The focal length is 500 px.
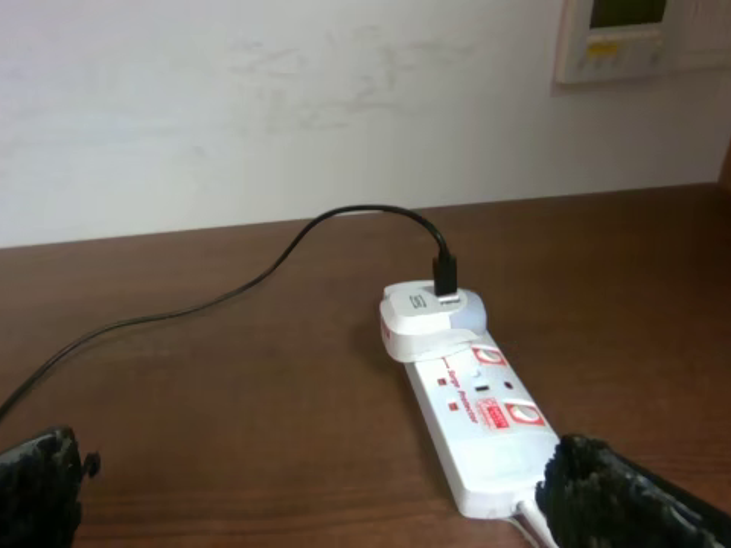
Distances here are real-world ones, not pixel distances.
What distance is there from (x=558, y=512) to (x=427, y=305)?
240 millimetres

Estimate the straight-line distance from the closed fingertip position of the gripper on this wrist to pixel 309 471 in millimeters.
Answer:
214

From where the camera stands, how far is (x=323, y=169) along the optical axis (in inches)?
23.08

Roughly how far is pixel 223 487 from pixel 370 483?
0.280 ft

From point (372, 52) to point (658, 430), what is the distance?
43.2 cm

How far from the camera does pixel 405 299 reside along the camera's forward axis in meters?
0.339

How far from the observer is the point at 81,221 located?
570 mm

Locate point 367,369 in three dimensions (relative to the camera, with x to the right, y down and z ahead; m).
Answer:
(0.001, 0.071, 0.369)

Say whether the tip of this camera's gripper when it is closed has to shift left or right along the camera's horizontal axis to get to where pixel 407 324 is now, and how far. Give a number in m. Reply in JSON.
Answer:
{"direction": "right", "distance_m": 0.035}

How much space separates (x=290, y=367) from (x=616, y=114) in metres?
0.496

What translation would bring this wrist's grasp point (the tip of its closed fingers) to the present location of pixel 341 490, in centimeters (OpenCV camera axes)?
(-0.5, 8.8, 18.5)

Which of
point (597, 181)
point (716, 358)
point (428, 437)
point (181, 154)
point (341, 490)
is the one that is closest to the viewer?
point (341, 490)

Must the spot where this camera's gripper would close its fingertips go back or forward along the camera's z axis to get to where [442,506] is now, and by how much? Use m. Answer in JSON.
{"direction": "forward", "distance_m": 0.177}

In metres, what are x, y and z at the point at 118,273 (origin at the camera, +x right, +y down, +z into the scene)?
(-0.265, -0.001, 0.506)

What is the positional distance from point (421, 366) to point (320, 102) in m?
0.345

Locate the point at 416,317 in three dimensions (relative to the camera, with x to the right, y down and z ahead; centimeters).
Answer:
(3.2, 2.8, 32.6)

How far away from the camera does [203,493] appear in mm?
277

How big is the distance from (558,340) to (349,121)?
1.071 feet

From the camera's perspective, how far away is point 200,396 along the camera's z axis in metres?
0.345

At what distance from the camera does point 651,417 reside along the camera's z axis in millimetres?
325

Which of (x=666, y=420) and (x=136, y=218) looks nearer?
(x=666, y=420)

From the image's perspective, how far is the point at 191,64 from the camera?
0.508 meters

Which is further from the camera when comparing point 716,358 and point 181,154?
point 181,154

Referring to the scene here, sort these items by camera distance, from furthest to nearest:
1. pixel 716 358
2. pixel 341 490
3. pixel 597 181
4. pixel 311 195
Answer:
pixel 597 181 > pixel 311 195 > pixel 716 358 > pixel 341 490

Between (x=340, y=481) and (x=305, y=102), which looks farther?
(x=305, y=102)

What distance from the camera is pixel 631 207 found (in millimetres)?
610

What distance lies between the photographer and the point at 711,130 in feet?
2.087
